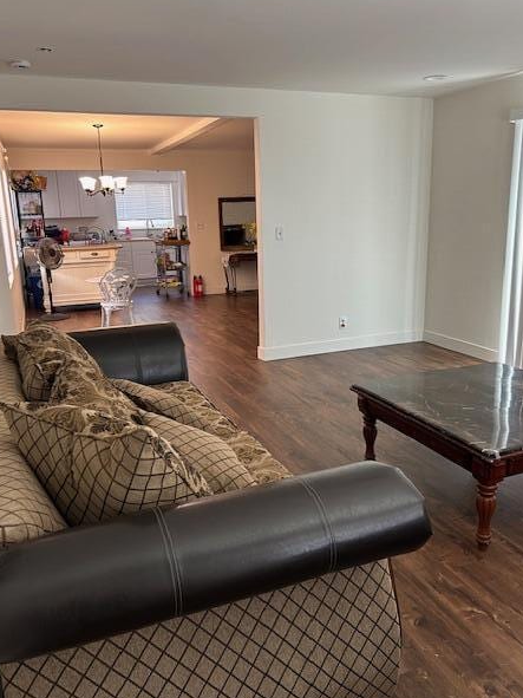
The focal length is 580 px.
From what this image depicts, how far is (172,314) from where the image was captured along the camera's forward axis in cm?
812

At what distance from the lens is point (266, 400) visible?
13.9 ft

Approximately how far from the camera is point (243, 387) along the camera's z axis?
458 centimetres

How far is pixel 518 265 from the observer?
471 centimetres

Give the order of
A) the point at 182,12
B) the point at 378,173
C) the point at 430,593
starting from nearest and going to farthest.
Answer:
the point at 430,593
the point at 182,12
the point at 378,173

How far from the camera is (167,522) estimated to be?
1164 mm

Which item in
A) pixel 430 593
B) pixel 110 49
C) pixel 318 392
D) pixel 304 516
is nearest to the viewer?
pixel 304 516

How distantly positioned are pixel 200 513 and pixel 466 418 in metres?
1.64

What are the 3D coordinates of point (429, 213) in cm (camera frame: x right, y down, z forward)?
(166, -134, 569)

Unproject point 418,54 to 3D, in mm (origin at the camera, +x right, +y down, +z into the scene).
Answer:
(1015, -1901, 3723)

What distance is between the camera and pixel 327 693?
1.43 metres

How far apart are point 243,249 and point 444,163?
5.17 meters

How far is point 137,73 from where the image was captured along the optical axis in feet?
13.5

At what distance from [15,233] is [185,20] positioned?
21.9 ft

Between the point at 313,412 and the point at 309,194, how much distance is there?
87.9 inches

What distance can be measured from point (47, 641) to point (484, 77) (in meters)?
4.87

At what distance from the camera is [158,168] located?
9.80 metres

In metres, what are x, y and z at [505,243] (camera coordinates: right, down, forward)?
(2.03, -0.87, 4.78)

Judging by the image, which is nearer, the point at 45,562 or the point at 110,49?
the point at 45,562

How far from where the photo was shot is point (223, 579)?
114cm

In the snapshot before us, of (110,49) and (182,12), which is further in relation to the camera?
(110,49)

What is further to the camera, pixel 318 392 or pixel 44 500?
pixel 318 392

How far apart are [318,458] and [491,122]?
11.0 ft
